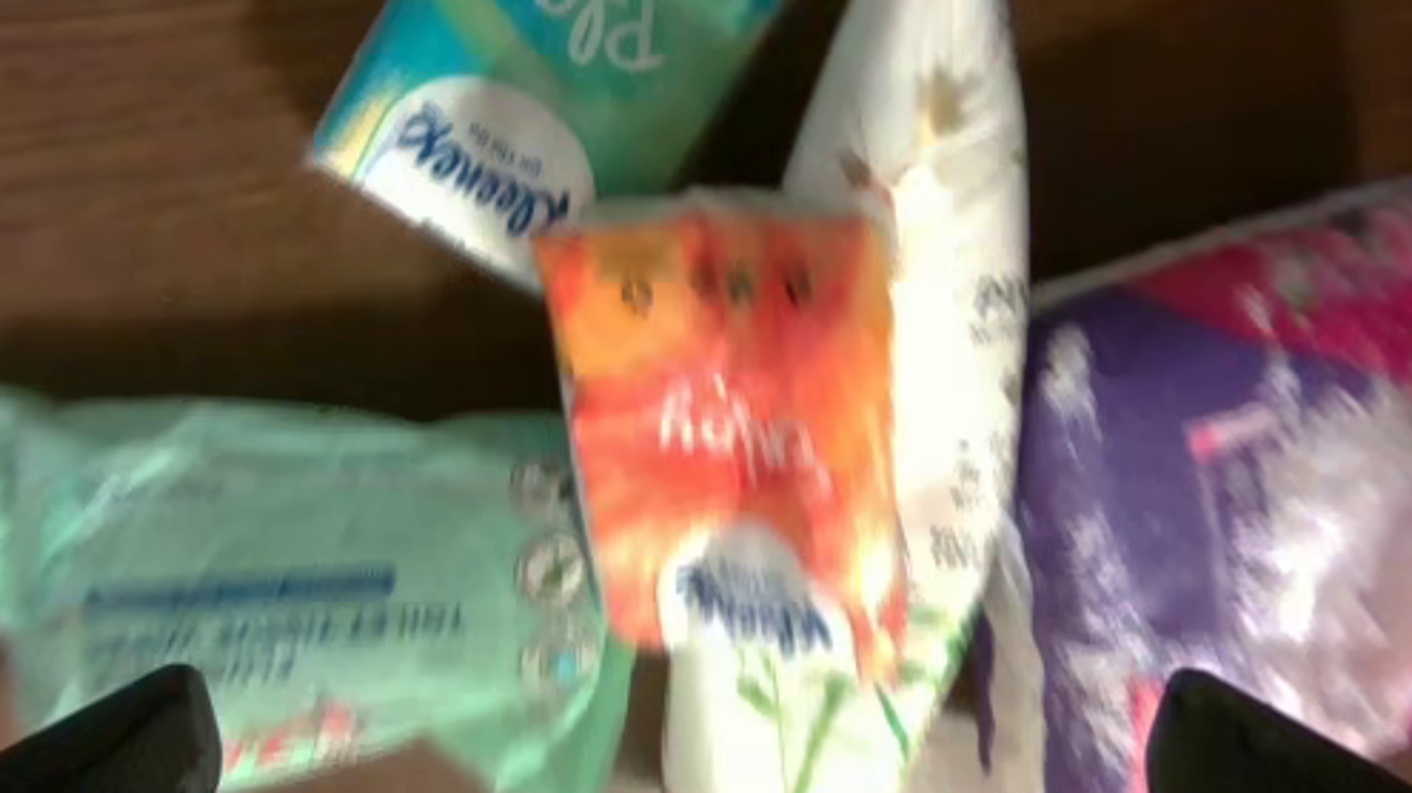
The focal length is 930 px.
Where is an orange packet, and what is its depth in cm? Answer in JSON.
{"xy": [720, 298], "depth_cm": 13.3}
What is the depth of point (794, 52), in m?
0.187
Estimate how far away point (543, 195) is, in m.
0.153
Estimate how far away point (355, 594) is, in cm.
15.7
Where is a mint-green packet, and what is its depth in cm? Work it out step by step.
Location: (326, 554)
Opposite edges: (275, 779), (298, 406)
Span in the image = sqrt((298 - 275)**2 + (779 - 406)**2) = 374 px
Actual span ~ 6.5 cm
Distance = focal length * actual span / span in the image = 930 * 6.5 / 374 = 16.2 cm
